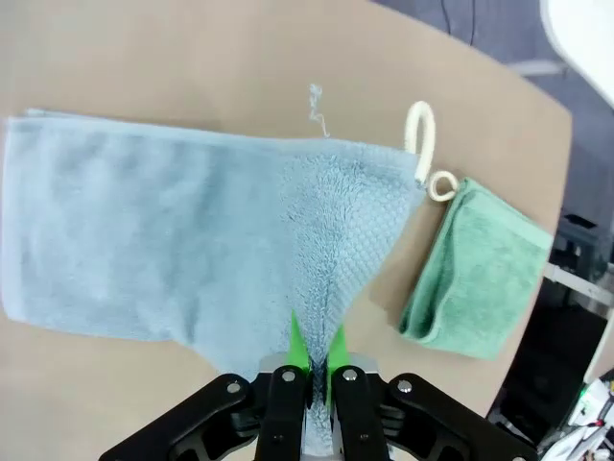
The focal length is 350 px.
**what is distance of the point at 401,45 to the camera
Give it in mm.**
Estimated at 260 mm.

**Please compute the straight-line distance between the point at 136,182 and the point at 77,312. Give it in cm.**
Looks like 12.1 cm.

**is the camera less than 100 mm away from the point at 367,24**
No.

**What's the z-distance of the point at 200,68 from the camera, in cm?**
22.1 cm, roughly.

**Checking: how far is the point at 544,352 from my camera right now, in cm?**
109.1 cm, roughly.

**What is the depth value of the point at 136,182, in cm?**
22.9 cm.

